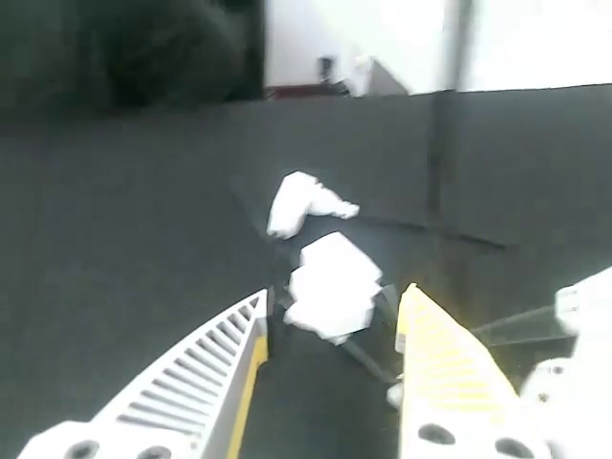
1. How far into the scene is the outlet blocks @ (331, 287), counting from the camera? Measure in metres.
0.295 m
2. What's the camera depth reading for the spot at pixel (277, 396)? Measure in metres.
0.249 m
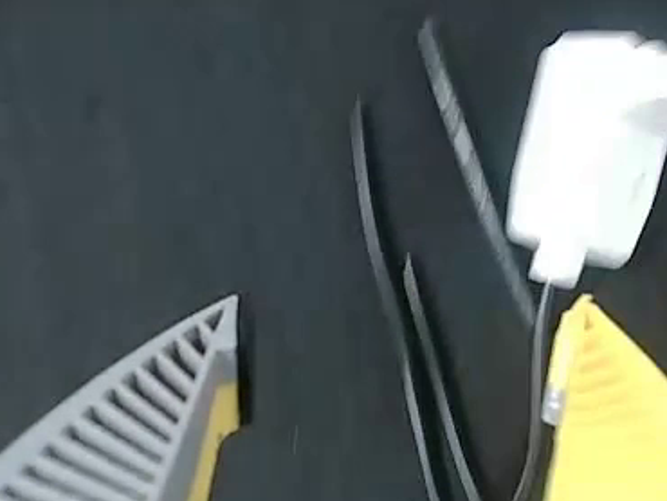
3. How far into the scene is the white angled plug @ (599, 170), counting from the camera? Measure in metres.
0.196 m
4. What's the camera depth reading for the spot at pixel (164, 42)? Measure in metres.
0.206 m
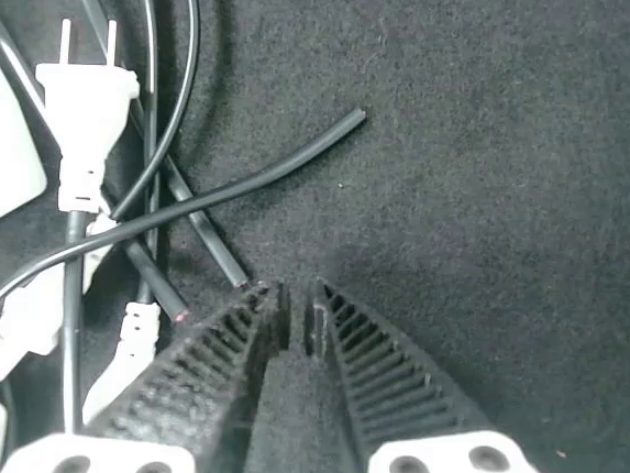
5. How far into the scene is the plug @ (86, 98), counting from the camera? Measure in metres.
0.132 m
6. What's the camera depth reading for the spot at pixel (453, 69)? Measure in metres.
0.134 m
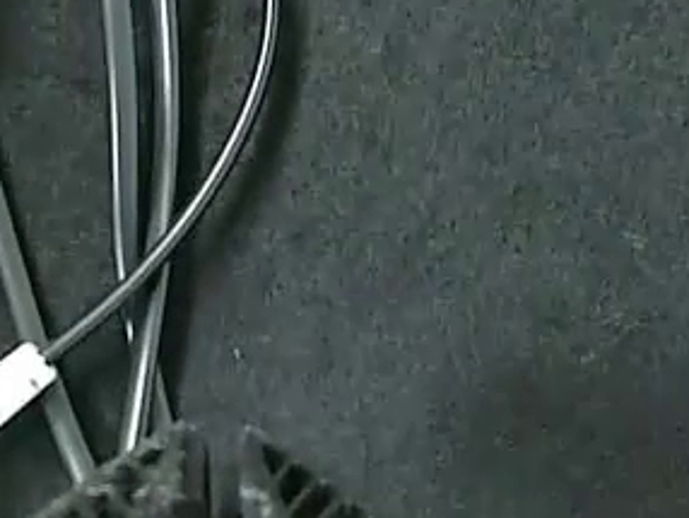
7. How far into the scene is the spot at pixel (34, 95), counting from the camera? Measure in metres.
0.186 m
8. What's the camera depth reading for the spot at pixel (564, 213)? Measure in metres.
0.185 m
